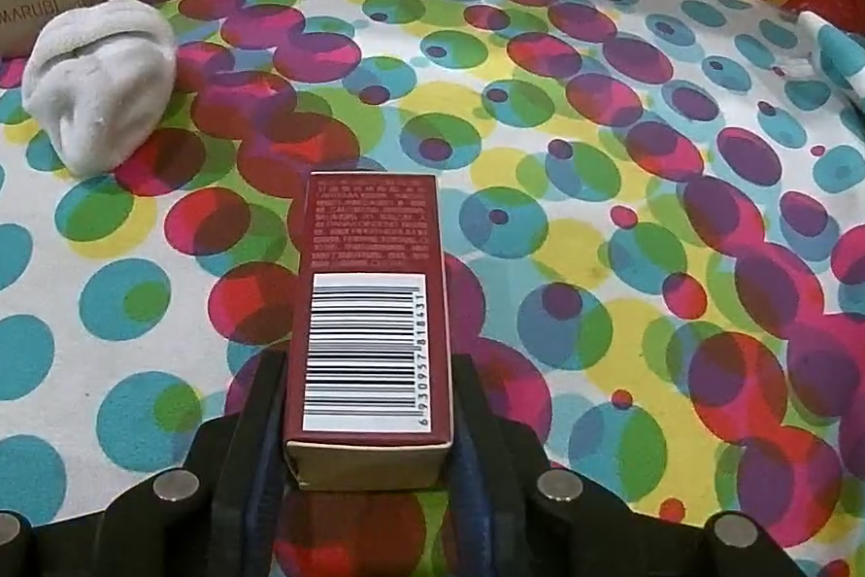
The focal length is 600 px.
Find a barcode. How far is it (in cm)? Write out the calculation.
Pixel: (371, 316)
Endpoints: (307, 353), (428, 353)
Span in pixels = 428 - 307 = 121 px
Actual span: about 2.1 cm
Distance from the camera = focal length * actual span / span in pixels = 600 * 2.1 / 121 = 10.4 cm
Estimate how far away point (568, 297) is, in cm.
14.4
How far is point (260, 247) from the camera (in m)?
0.153
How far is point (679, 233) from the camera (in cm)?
15.7
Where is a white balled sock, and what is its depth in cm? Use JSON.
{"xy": [99, 97], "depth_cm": 14.6}
